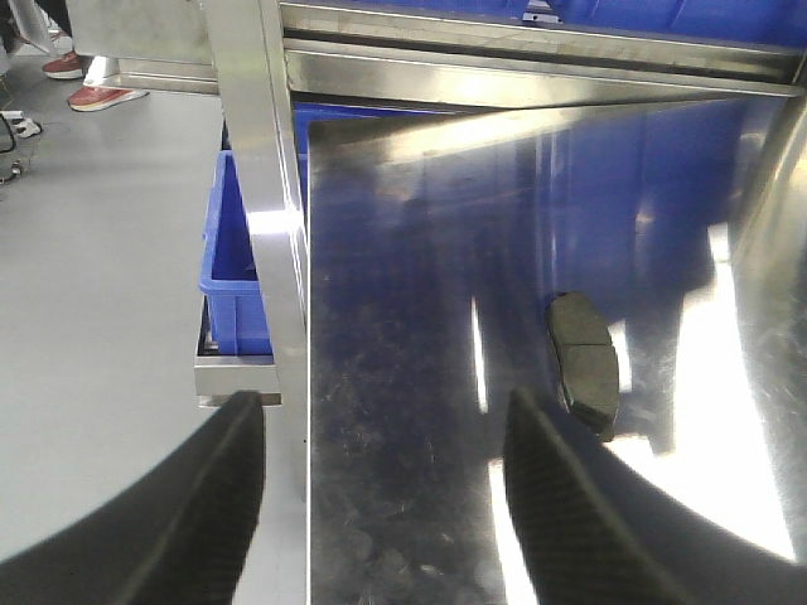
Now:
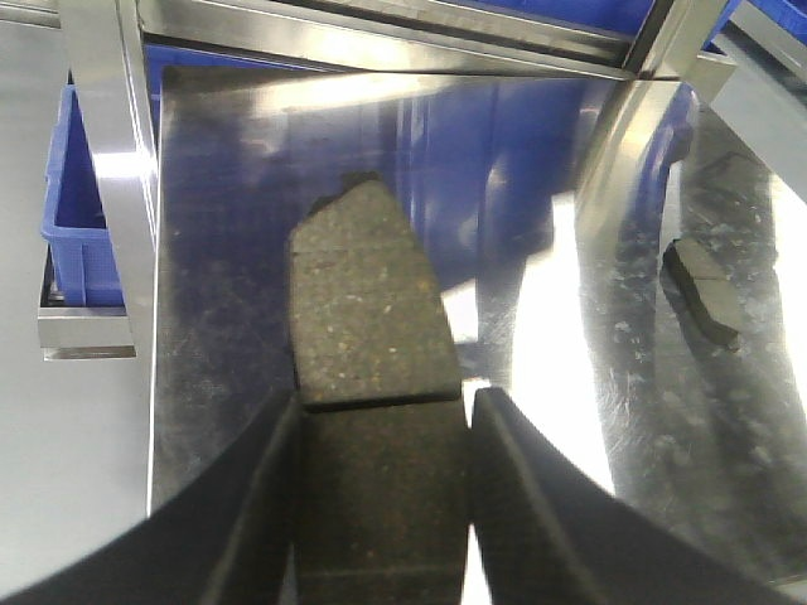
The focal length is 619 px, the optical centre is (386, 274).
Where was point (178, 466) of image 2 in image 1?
[336, 518]
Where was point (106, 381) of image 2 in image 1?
hidden
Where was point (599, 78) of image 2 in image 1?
[764, 97]
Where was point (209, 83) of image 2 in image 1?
[352, 135]
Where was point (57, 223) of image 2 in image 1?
[213, 277]
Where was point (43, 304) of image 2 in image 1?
[200, 353]
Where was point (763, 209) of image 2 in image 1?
out of view
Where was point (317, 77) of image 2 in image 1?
[456, 119]
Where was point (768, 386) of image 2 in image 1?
out of view
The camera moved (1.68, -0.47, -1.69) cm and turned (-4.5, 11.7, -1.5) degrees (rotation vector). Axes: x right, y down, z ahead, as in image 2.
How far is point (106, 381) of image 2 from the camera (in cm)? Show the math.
Same point in image 1: hidden, so can't triangulate
Depth: about 129.3 cm
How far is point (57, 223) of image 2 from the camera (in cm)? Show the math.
Same point in image 1: (213, 277)
Lens distortion: small
Without the rotation = (213, 277) rotated by (4.5, -11.7, 1.5) degrees = (66, 220)
Parallax in x = 66 - 57 = 9 px, too small to triangulate
Depth: about 85.1 cm
